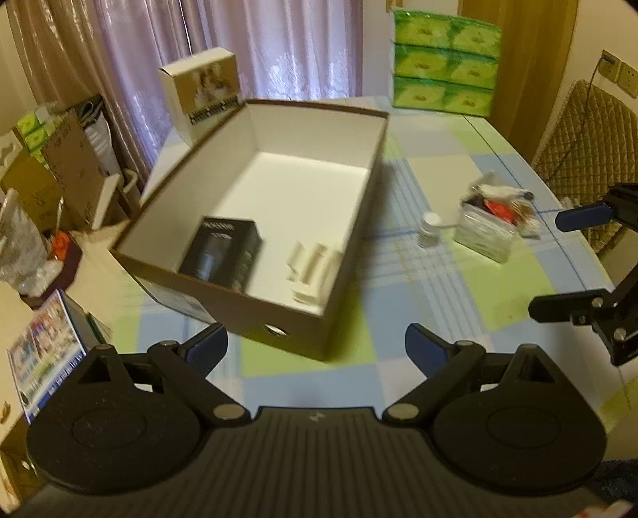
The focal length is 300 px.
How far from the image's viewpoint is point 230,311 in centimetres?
27.2

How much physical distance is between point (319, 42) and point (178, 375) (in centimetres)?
156.1

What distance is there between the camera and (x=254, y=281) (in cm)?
37.9

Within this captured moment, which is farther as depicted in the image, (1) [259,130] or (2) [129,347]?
(1) [259,130]

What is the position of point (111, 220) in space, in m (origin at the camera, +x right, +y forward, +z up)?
(-1.012, 1.200, 0.168)

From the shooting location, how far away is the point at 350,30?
3.742 feet

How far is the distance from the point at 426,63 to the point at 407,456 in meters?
0.738

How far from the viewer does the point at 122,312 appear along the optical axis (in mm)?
354

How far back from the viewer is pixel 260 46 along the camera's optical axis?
3.952 ft

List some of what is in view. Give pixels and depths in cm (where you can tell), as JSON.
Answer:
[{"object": "desk", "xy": [418, 279], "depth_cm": 37.0}, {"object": "printed cardboard box", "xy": [203, 90], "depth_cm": 48.3}, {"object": "black carton", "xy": [221, 251], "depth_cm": 35.3}, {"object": "open brown box", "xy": [279, 318], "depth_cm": 24.5}, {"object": "small clear container", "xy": [484, 235]}, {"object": "small white-capped bottle", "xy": [429, 229], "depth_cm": 37.6}]

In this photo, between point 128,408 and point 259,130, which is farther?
point 259,130

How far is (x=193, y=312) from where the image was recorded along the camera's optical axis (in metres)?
0.325

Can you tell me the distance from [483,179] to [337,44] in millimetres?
1203

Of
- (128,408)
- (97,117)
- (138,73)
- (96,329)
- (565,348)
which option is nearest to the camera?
(128,408)

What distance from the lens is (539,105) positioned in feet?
2.437

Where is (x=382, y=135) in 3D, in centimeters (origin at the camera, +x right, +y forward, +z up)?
(8.7, 37.1, 16.0)

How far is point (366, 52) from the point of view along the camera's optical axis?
121.2cm

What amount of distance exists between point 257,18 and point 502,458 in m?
1.602
